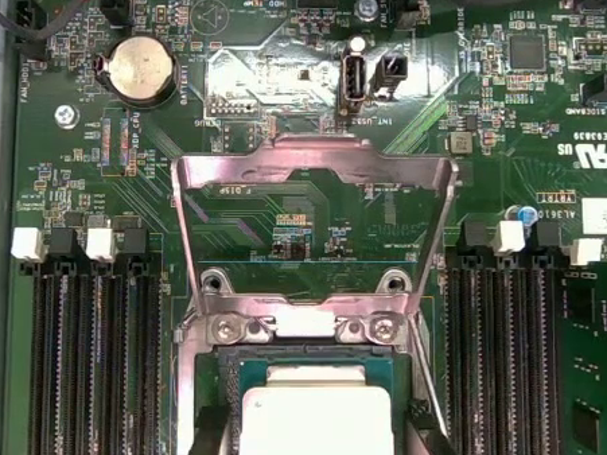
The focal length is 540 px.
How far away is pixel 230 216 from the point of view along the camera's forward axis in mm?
165

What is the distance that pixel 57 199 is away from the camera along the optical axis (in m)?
0.16

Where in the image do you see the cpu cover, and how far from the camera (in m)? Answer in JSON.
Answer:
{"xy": [261, 164], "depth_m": 0.163}

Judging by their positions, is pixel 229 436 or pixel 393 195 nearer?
pixel 229 436

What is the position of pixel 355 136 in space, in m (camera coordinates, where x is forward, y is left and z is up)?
(0.170, -0.017, 0.029)

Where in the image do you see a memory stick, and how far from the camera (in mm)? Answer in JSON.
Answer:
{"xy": [592, 377], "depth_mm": 147}

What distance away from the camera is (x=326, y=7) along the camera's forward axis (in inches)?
6.66

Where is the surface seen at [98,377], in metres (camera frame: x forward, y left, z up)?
(0.159, 0.061, -0.045)

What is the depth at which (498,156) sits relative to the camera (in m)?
0.17

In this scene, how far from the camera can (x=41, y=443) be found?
0.515 feet

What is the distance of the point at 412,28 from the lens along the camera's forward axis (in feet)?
0.56

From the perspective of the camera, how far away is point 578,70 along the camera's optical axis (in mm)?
173

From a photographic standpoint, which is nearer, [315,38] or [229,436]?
[229,436]

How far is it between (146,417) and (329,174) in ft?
0.30

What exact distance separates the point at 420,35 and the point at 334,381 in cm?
11.1

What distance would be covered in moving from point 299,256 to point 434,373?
2.11 inches

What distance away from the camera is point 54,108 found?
0.537 ft

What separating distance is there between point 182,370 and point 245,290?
0.100ft
